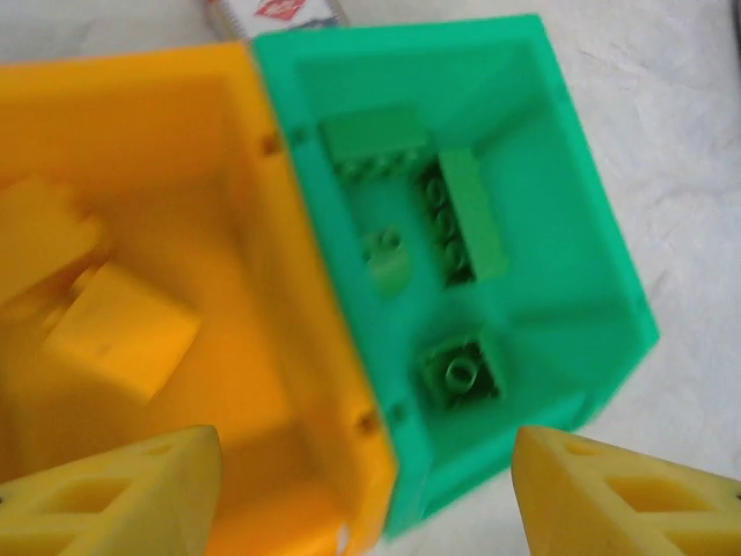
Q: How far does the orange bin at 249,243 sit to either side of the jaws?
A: The horizontal offset in the image from the tool tip to the orange bin at 249,243 is 0.045 m left.
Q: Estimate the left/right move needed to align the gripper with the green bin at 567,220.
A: The arm's lateral step to align the jaws with the green bin at 567,220 is 0.085 m right.
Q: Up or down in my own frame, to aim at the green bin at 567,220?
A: From the wrist cam's viewpoint, getting the tool on the green bin at 567,220 means going up.
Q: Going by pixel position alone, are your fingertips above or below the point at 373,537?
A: In the picture, the fingertips are above the point at 373,537.
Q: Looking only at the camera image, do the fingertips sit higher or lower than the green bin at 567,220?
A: The fingertips are lower in the camera image.
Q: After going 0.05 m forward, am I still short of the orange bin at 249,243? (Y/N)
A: Y
